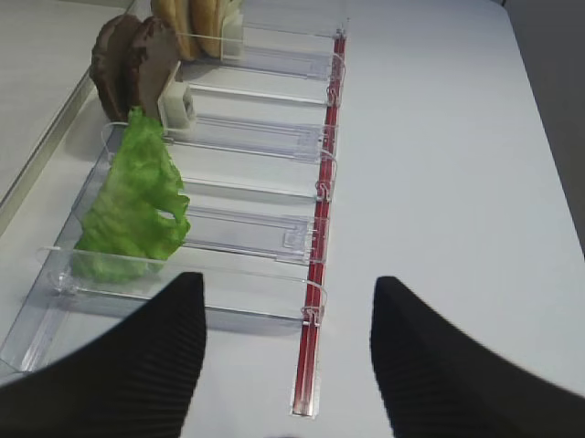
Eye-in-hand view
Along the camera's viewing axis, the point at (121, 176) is 27.2 centimetres out.
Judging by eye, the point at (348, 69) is 46.4 centimetres from the camera.
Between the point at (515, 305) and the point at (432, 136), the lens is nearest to the point at (515, 305).
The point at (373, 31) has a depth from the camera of 50.9 centimetres.
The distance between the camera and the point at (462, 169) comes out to 38.8 centimetres.
